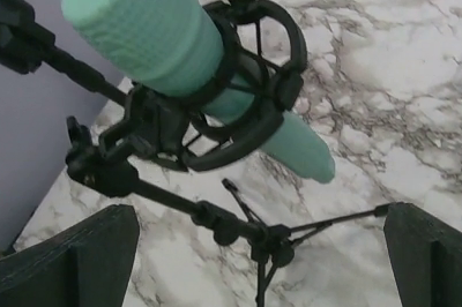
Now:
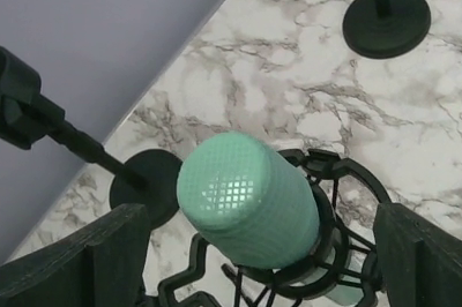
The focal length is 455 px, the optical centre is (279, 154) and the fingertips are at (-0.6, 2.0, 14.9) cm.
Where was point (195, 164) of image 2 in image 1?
out of view
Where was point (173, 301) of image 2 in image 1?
[112, 147]
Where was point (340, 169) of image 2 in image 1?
[256, 9]
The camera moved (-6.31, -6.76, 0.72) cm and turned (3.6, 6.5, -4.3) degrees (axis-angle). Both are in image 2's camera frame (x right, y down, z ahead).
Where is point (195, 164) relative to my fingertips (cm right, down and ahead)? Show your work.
In image 1: out of view, so can't triangulate
Depth ≈ 16.1 cm
Right of the camera = (x - centre x) × depth / focal length = (195 - 279) × 16.1 / 455 = -3.0 cm
Down from the camera = (y - centre y) × depth / focal length = (164 - 154) × 16.1 / 455 = 0.4 cm
From the fingertips = (right, down, depth) - fingertips = (-3.0, 0.4, 16.1) - (-0.6, 2.0, 14.9) = (-2.4, -1.6, 1.2) cm
Would closing now pinch that exact spot? no
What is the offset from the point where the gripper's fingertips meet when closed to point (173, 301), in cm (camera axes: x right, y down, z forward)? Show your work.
In image 1: (112, 147)
Lens distortion: small
Corrected for the turn = (112, 147) rotated by (-3.6, -6.5, 4.3) degrees = (51, 161)
Disparity in y = 161 - 301 = -140 px
Pixels from centre = 161 - 154 = 7 px
Depth = (focal length × move down - pixels from centre × move ahead) / disparity = (455 × (-6.76) - 7 × 0.72) / (-140) = (-3075.8 - 5.04) / (-140) = -3080.84 / (-140) = 22.0 cm
Right of the camera = (x - centre x) × depth / focal length = (173 - 279) × 22.0 / 455 = -5.1 cm
Down from the camera = (y - centre y) × depth / focal length = (301 - 154) × 22.0 / 455 = 7.1 cm
From the fingertips = (right, down, depth) - fingertips = (-5.1, 7.1, 22.0) - (-0.6, 2.0, 14.9) = (-4.5, 5.1, 7.1) cm
Would closing now pinch that exact spot? no
